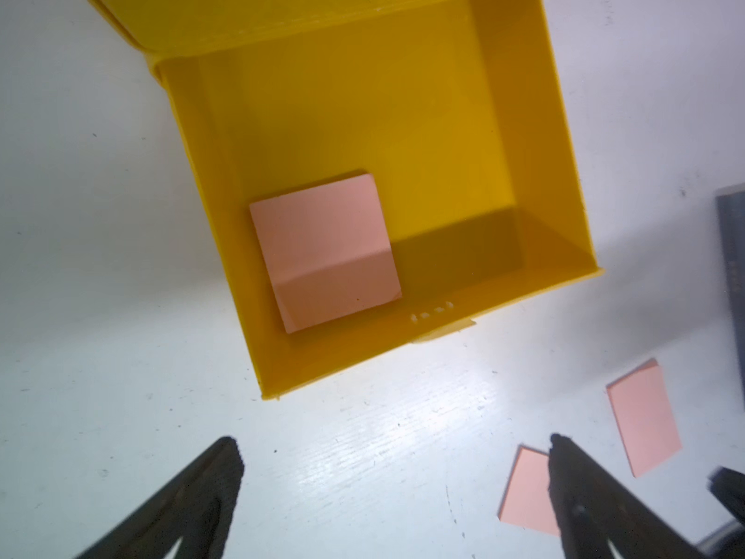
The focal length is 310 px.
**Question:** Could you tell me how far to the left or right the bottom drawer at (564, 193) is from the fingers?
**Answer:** right by 9.6 centimetres

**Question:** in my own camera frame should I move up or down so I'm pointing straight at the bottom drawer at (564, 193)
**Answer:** up

